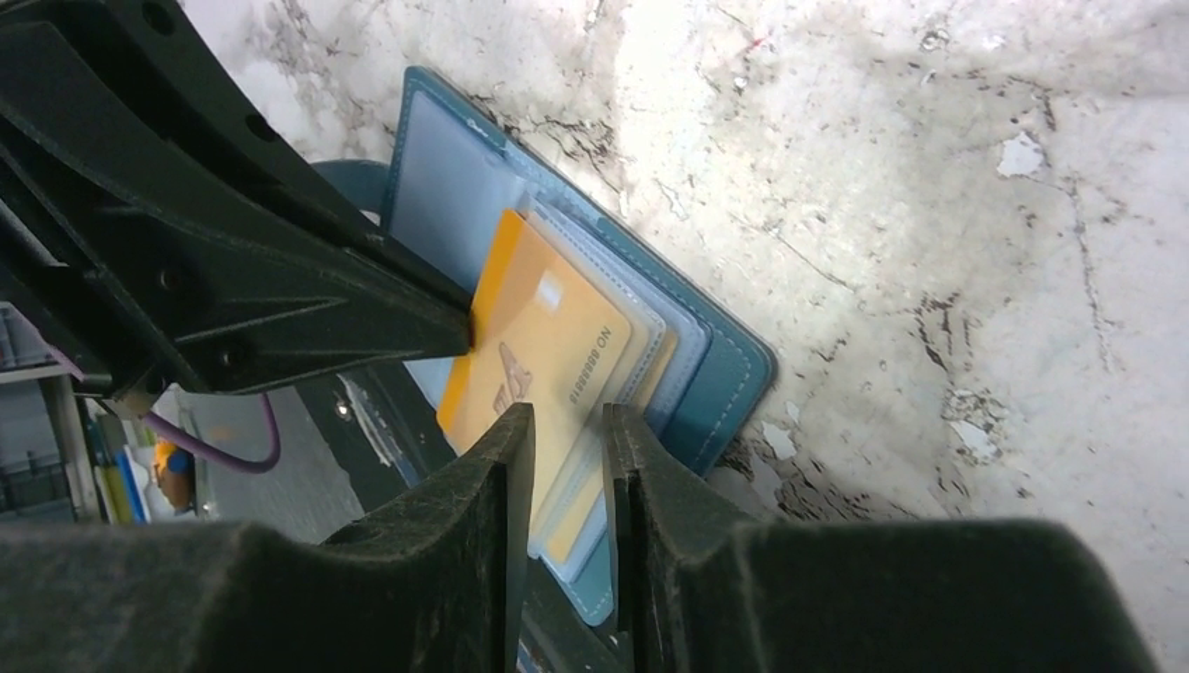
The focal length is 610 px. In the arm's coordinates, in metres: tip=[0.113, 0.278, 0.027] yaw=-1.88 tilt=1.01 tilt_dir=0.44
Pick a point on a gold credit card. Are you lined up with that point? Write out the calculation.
Gold credit card: pixel (551, 328)
Where the gripper would land if it went straight down: (598, 407)
Gap right in the picture ≈ -0.016 m
Gap up in the picture ≈ 0.018 m
Picture right, in the arm's axes = (cos(yaw), sin(yaw)) = (cos(-1.88), sin(-1.88)) = (-0.304, -0.953)
Picture up, in the arm's axes = (-sin(yaw), cos(yaw)) = (0.953, -0.304)
Move = gap right · picture right + gap up · picture up = -0.016 · (-0.304, -0.953) + 0.018 · (0.953, -0.304) = (0.022, 0.010) m
Target = tip + move = (0.113, 0.278) + (0.022, 0.010) = (0.135, 0.288) m
Distance to move = √(0.022² + 0.010²) = 0.024 m
Lined up (within 0.02 m)? 0.024 ≥ 0.02, so no
